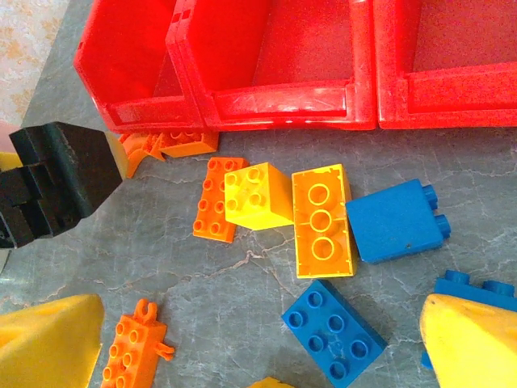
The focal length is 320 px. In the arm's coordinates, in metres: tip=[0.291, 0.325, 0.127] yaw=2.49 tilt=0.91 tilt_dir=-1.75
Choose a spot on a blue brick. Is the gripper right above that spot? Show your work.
Blue brick: pixel (334, 335)
Going straight down, the gripper lands at: (350, 304)
Offset right in the picture ~ -0.008 m
Offset up in the picture ~ -0.015 m
Picture right, in the arm's axes = (cos(yaw), sin(yaw)) = (cos(2.49), sin(2.49)) = (-0.795, 0.606)
Picture up, in the arm's axes = (-sin(yaw), cos(yaw)) = (-0.606, -0.795)
Move = offset right * picture right + offset up * picture up = -0.008 * (-0.795, 0.606) + (-0.015) * (-0.606, -0.795) = (0.015, 0.007) m
Goal = tip + move = (0.291, 0.325) + (0.015, 0.007) = (0.306, 0.332) m
Distance to move = sqrt(0.015**2 + 0.007**2) = 0.017 m
Lined up (within 0.02 m)? 0.017 < 0.02, so yes
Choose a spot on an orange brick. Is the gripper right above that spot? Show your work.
Orange brick: pixel (211, 225)
Going straight down, the gripper lands at: (350, 304)
Offset right in the picture ~ -0.096 m
Offset up in the picture ~ 0.054 m
Picture right, in the arm's axes = (cos(yaw), sin(yaw)) = (cos(2.49), sin(2.49)) = (-0.795, 0.606)
Picture up, in the arm's axes = (-sin(yaw), cos(yaw)) = (-0.606, -0.795)
Move = offset right * picture right + offset up * picture up = -0.096 * (-0.795, 0.606) + 0.054 * (-0.606, -0.795) = (0.044, -0.101) m
Goal = tip + move = (0.291, 0.325) + (0.044, -0.101) = (0.335, 0.224) m
Distance to move = sqrt(0.044**2 + (-0.101)**2) = 0.110 m
Lined up (within 0.02 m)? 0.110 >= 0.02, so no
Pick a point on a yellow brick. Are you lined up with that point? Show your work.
Yellow brick: pixel (257, 190)
Going straight down, the gripper lands at: (350, 304)
Offset right in the picture ~ -0.043 m
Offset up in the picture ~ 0.066 m
Picture right, in the arm's axes = (cos(yaw), sin(yaw)) = (cos(2.49), sin(2.49)) = (-0.795, 0.606)
Picture up, in the arm's axes = (-sin(yaw), cos(yaw)) = (-0.606, -0.795)
Move = offset right * picture right + offset up * picture up = -0.043 * (-0.795, 0.606) + 0.066 * (-0.606, -0.795) = (-0.006, -0.079) m
Goal = tip + move = (0.291, 0.325) + (-0.006, -0.079) = (0.285, 0.246) m
Distance to move = sqrt((-0.006)**2 + (-0.079)**2) = 0.079 m
Lined up (within 0.02 m)? 0.079 >= 0.02, so no
